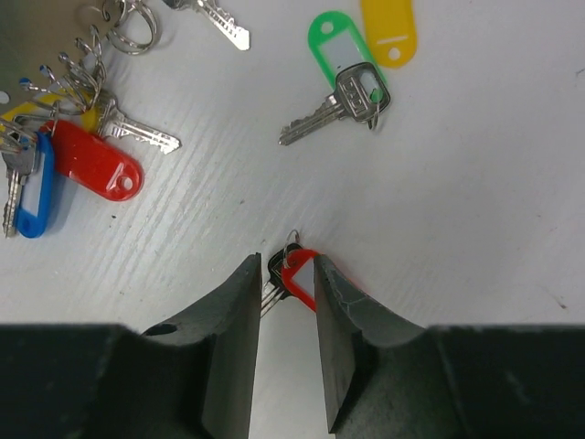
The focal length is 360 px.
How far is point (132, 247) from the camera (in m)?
0.17
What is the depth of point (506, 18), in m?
0.16
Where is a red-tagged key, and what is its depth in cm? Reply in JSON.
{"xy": [88, 160], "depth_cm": 15.9}
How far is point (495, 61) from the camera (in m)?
0.16
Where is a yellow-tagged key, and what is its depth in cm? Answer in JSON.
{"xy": [388, 18], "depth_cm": 15.7}
